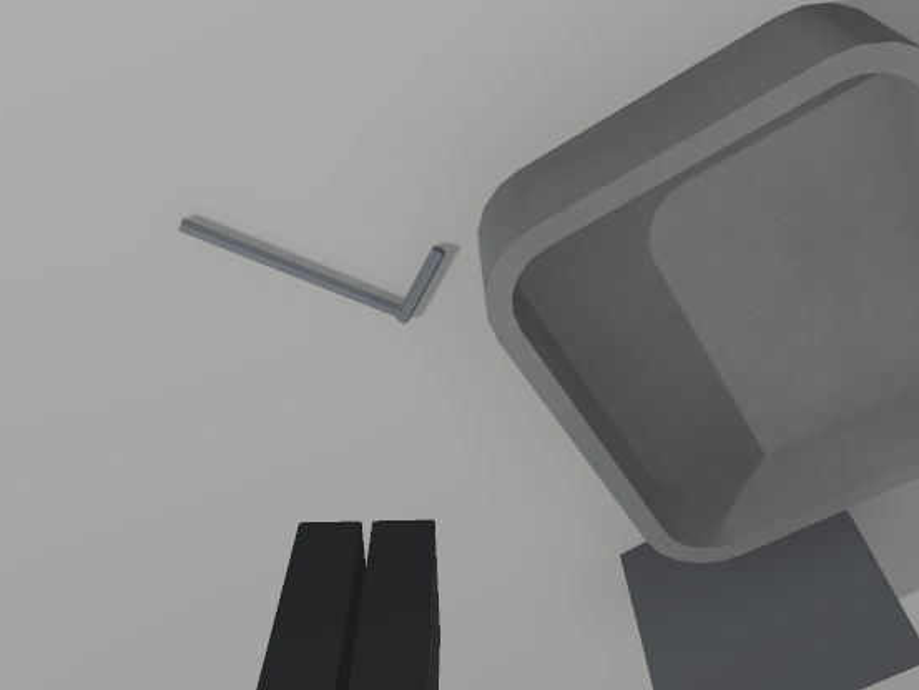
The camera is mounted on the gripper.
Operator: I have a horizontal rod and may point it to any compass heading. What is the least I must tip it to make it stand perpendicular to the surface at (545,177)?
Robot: 0 degrees.
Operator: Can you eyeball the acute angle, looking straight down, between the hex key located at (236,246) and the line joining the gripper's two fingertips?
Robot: 28 degrees.
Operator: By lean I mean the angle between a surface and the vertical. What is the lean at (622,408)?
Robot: 90 degrees.
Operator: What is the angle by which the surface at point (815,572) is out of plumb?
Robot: 0 degrees.
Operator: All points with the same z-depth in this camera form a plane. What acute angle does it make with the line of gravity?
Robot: 56 degrees.
